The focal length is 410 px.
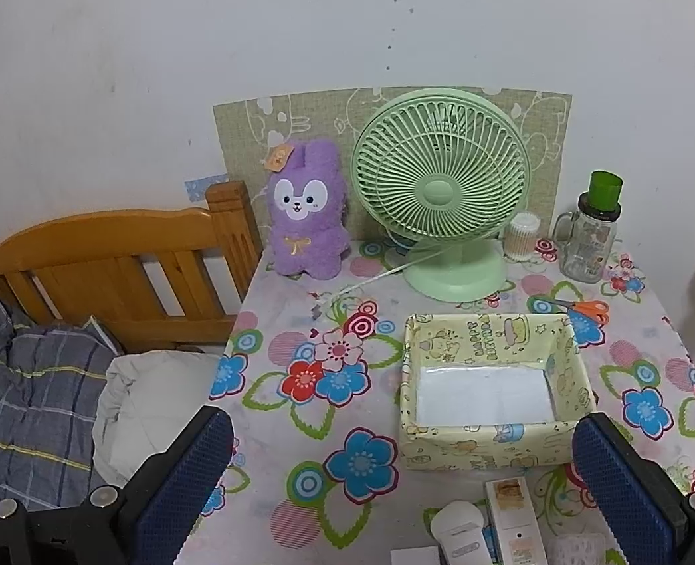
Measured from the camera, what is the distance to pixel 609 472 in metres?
0.075

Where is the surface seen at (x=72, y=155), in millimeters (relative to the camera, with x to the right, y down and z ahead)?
(-589, -264, 688)

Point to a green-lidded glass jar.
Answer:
(593,234)

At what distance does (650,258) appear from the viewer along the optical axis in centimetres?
72.5

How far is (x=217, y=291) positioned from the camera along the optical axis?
88.2 centimetres

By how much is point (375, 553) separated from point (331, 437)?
0.504 feet

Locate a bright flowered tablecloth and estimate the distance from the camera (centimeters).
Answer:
(330, 466), 43.5 centimeters

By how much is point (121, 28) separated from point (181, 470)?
747 mm

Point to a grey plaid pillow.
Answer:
[21, 393]

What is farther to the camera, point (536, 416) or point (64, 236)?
point (64, 236)

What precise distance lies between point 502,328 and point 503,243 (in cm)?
28.2

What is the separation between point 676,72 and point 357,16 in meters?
0.557

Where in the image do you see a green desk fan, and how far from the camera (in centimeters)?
(441, 187), 44.9 centimeters

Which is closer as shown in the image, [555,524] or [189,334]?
[555,524]

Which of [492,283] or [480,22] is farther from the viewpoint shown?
[492,283]

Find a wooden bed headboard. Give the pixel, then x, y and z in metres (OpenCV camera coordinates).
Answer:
(117, 274), at (-0.536, -0.022, 0.842)

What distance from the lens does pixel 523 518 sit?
13.05 inches

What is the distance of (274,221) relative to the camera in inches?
26.45

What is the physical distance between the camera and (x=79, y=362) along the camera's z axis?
81.8 cm

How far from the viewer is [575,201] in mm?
671

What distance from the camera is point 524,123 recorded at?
595 millimetres

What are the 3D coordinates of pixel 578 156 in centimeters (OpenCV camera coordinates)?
(40.1, -22.8, 61.3)

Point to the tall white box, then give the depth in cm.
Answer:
[516,531], 32.2 cm
